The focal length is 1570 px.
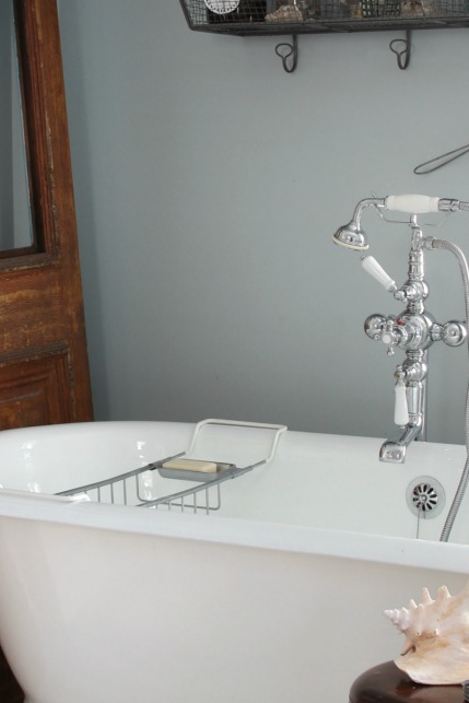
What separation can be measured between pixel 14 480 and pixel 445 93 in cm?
118

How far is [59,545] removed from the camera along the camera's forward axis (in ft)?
8.64

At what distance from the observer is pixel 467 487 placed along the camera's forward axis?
9.62 feet

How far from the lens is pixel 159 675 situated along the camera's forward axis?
263 centimetres

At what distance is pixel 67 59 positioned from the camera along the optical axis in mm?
3650

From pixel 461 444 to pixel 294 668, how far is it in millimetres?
803

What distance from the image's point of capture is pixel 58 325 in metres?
3.44

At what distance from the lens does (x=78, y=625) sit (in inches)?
105

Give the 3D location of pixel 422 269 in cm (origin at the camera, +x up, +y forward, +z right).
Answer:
(15, 296, 35)

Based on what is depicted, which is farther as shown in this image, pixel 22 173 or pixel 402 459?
pixel 22 173

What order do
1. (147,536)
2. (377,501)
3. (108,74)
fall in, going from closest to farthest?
(147,536), (377,501), (108,74)

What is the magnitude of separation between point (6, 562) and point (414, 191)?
1187mm

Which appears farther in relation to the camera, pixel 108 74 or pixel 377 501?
pixel 108 74

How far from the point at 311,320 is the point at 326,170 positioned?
33cm

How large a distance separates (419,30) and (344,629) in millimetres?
1344

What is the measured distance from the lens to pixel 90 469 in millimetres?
3196

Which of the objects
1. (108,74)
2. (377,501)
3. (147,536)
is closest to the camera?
(147,536)

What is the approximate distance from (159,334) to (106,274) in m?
0.19

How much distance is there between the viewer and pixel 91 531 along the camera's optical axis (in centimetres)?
259

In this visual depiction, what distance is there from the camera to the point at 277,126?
342 centimetres

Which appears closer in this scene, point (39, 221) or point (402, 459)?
point (402, 459)

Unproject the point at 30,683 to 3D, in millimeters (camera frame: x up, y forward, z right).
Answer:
(-591, 2811, -364)

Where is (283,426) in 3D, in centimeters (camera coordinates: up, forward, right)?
(-15, 318, 10)
